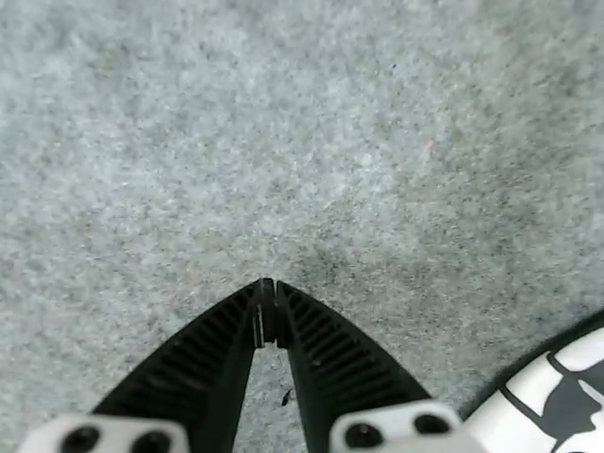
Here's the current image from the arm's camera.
Measured from the camera, point (118, 324) is 14.7 centimeters away.
The distance from the camera to point (209, 85) comes out to 12.0 centimeters.
The camera sees point (255, 98) at a depth of 12.1 centimeters.
The camera is separated from point (393, 215) by 13.4 centimeters.
The distance between the lens and point (125, 303) is 14.4 centimeters.
The range from the camera to point (138, 254) is 13.8 centimeters.
